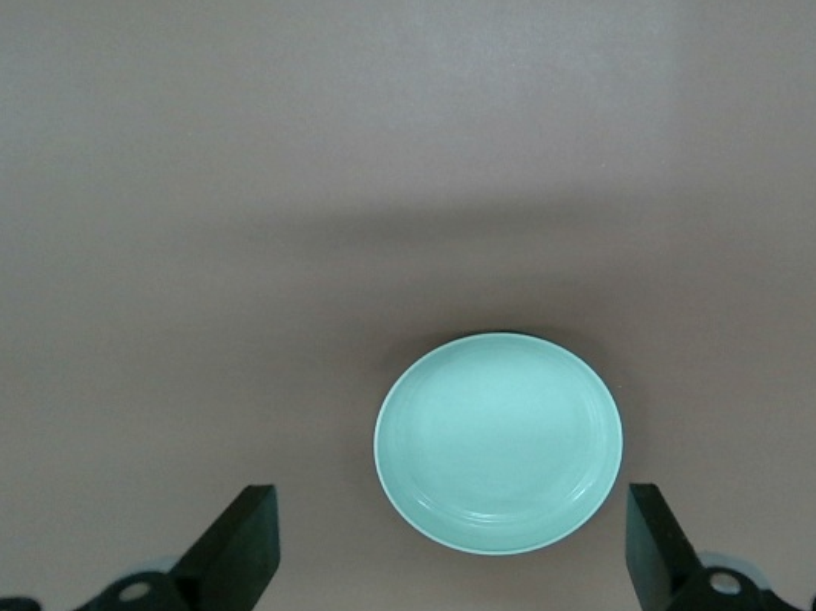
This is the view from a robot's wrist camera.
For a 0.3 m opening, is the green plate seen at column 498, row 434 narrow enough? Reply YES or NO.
YES
